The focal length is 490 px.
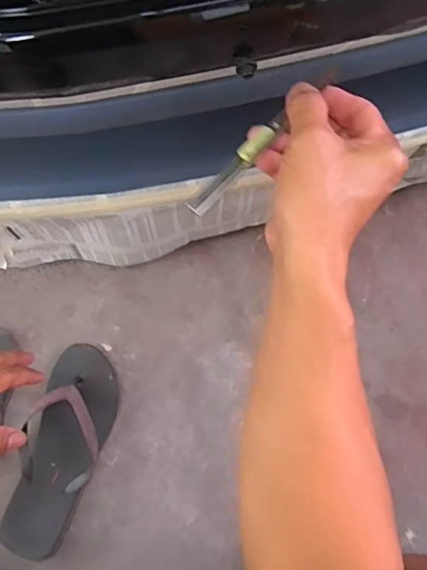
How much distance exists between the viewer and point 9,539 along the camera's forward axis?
25.15 inches

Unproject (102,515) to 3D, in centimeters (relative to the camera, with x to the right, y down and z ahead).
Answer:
(-14.8, 30.4, 65.7)

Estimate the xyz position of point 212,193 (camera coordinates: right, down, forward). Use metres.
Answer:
(-0.001, -0.060, 0.317)

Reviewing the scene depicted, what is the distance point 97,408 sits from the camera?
0.667 meters

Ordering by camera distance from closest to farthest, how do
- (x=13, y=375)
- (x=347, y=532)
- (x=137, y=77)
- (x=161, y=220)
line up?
(x=347, y=532)
(x=137, y=77)
(x=13, y=375)
(x=161, y=220)

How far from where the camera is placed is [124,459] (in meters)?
0.665

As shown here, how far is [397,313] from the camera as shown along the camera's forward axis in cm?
70.9

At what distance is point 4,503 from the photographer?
0.649 metres

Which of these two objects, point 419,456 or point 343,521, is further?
point 419,456

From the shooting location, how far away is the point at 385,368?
2.255 ft

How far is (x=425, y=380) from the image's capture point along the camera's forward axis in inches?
27.36

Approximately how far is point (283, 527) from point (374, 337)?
0.449 m

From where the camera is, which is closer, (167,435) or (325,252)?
(325,252)

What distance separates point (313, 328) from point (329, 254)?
45 mm

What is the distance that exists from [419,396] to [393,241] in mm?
222

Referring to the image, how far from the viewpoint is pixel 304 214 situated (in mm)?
290

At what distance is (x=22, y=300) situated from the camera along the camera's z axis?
69.8 centimetres

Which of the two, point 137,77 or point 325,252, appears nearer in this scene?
point 325,252

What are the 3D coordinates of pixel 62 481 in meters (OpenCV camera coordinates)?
(-0.198, 0.257, 0.647)

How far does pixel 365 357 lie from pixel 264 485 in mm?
420

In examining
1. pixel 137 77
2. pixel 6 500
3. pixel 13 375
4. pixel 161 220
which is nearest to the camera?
pixel 137 77

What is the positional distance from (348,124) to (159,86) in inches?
5.33

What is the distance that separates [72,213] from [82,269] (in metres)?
0.189
